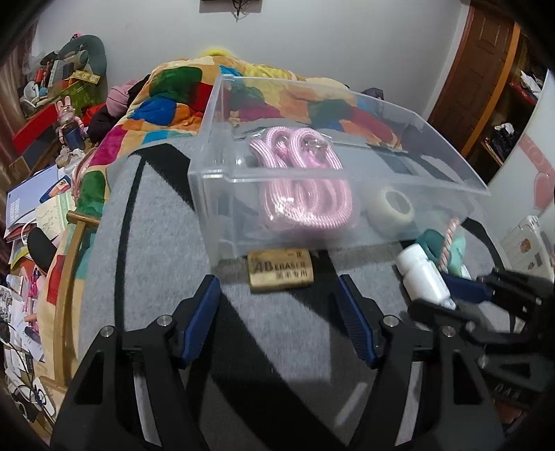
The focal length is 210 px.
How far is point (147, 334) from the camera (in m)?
0.06
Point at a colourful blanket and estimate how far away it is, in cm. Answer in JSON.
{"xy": [166, 97], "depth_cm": 45.7}
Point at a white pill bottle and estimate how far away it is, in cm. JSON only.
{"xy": [421, 273], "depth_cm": 12.3}
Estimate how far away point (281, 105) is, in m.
0.20
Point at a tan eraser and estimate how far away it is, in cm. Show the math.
Pixel: (281, 272)
Edge pixels: (247, 272), (312, 266)
Size in pixels = sqrt((312 - 247)**2 + (272 - 266)**2) = 65 px
Physical size ~ 4.0 cm
Distance from the camera = focal length * physical size / size in pixels = 210 * 4.0 / 65 = 12.9 cm
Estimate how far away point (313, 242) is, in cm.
13.9
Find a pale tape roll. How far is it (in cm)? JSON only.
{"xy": [392, 207], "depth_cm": 11.8}
